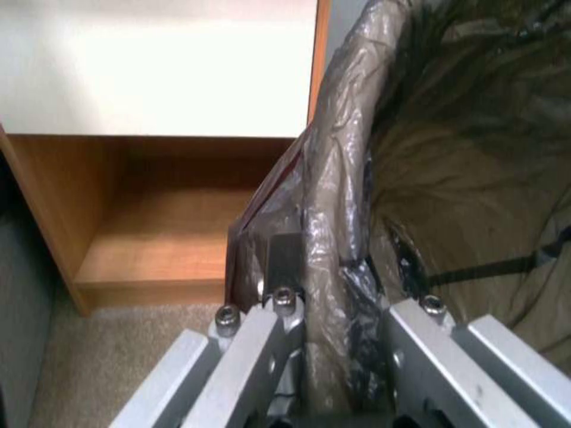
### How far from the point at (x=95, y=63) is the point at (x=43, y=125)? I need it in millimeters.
roughly 100 millimetres

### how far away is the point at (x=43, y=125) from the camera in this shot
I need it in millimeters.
roughly 327 millimetres

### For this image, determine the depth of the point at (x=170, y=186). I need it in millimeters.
roughly 636 millimetres

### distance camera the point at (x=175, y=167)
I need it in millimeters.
roughly 677 millimetres

